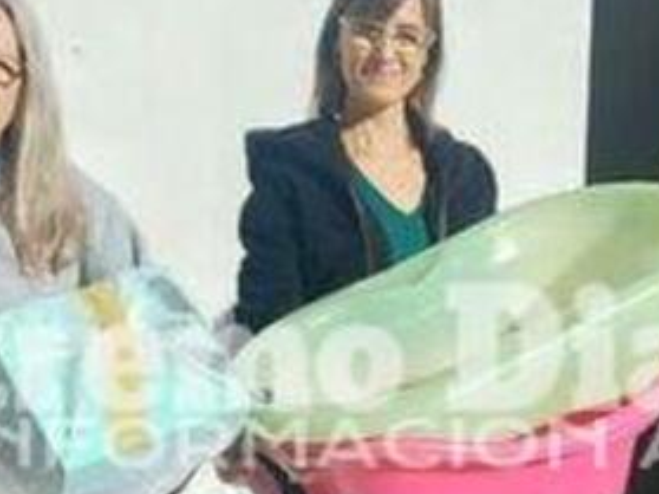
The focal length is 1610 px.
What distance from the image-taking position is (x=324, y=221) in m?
2.49

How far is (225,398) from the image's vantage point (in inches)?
81.3

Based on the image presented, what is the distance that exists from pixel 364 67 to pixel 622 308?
2.04ft

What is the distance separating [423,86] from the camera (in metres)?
2.61

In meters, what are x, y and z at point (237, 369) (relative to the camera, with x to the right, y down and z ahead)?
(-0.12, 0.17, 2.18)

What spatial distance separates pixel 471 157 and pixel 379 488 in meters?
0.71

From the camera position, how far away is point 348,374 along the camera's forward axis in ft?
7.43

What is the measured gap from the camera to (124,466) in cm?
197

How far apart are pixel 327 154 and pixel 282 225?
0.43 feet

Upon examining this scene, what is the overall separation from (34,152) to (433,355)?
2.09 ft

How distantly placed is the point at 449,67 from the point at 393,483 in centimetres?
166

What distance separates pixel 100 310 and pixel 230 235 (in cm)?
150

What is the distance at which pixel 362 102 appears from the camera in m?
2.55

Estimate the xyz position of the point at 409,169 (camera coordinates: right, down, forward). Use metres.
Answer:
(0.13, -0.12, 2.61)

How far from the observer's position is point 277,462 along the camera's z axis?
2227 mm

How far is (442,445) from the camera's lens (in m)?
2.11

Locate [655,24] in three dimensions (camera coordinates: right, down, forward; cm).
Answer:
(135, -91, 674)

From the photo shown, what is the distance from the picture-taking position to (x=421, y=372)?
2.26 m
